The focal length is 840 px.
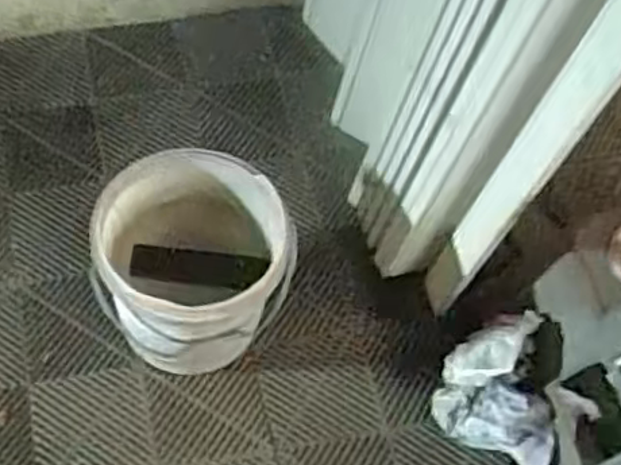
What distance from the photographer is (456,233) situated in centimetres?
141.0

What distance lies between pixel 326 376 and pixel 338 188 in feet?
1.410

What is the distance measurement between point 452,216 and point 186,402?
55.6cm

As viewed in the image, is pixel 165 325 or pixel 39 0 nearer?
pixel 165 325

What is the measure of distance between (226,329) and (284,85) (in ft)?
2.459

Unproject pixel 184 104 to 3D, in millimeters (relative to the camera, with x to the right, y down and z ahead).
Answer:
(-277, -280, 1813)

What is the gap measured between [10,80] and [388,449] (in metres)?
1.048

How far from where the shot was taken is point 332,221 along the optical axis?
1.720 metres

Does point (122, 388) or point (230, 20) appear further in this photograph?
point (230, 20)

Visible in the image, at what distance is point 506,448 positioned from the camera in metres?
1.441

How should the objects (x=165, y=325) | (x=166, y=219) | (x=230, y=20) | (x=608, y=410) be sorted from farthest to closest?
(x=230, y=20), (x=608, y=410), (x=166, y=219), (x=165, y=325)

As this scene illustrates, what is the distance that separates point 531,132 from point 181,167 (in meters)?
0.529

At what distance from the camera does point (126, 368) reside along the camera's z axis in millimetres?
1463

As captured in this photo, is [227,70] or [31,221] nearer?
[31,221]

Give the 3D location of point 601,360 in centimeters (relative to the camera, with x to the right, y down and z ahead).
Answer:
(42.7, 19.2, 131.6)

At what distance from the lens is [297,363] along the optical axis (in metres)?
1.535

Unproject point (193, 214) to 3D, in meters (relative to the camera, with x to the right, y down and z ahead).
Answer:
(-0.200, -0.030, 1.407)

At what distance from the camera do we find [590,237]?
1.460m

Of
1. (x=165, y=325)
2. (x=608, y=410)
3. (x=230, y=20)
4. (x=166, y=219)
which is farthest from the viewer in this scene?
(x=230, y=20)

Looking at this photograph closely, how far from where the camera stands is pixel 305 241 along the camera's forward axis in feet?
5.393

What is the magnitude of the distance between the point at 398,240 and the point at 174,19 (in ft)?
2.338

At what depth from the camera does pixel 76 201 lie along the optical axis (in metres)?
1.634

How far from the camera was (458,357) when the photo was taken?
1.437 m
